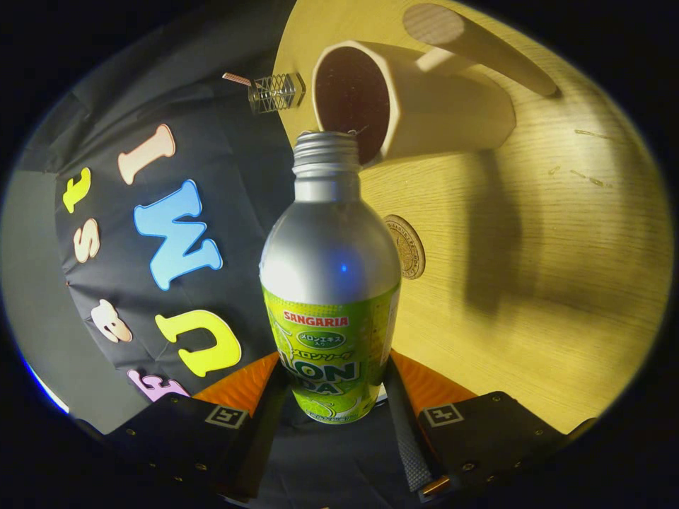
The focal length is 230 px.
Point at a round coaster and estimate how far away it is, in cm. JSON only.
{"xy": [408, 246], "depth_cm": 29.7}
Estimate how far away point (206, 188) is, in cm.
64.1
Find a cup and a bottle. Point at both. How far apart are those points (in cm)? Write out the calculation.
Cup: pixel (415, 106), depth ≈ 6.8 cm
Bottle: pixel (329, 283), depth ≈ 8.1 cm
Gap in the image plane ≈ 8.7 cm
Depth gap = 8.1 - 6.8 = 1.3 cm
Straight-line distance = √(gap in the image plane² + depth gap²) = √(8.7² + 1.3²) = 8.8 cm
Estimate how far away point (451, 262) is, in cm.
23.9
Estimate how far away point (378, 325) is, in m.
0.094
